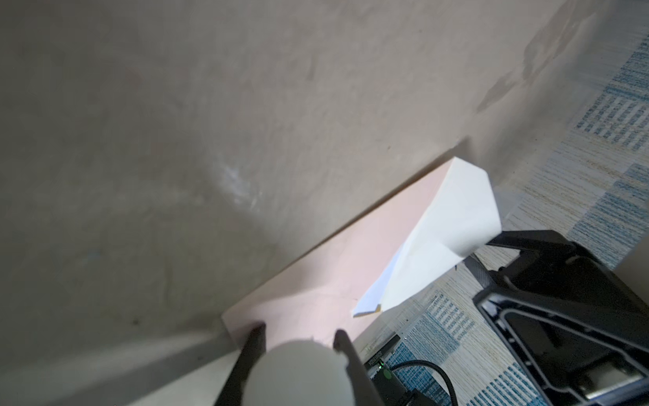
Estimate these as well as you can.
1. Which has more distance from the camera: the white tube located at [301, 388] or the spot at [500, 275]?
spot at [500, 275]
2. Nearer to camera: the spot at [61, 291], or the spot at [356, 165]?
spot at [61, 291]
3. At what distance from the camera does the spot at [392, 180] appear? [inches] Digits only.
4
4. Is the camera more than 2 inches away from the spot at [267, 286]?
Yes
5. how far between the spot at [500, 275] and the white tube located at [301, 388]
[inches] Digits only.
9
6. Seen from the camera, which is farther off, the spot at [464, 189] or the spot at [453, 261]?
spot at [453, 261]
